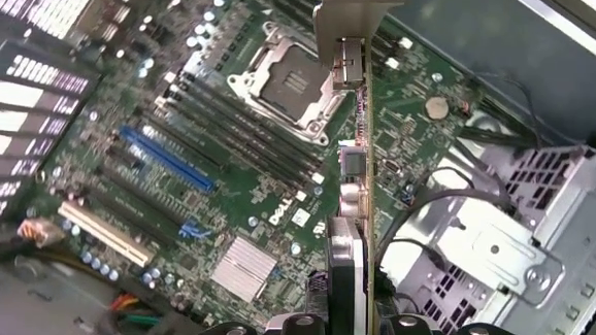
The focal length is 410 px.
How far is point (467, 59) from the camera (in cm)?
33.1
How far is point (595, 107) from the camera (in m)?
0.27
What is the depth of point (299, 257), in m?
0.36
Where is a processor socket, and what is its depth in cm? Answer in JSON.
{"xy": [285, 84], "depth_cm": 35.1}
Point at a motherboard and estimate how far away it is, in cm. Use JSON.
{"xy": [189, 185], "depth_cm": 35.2}
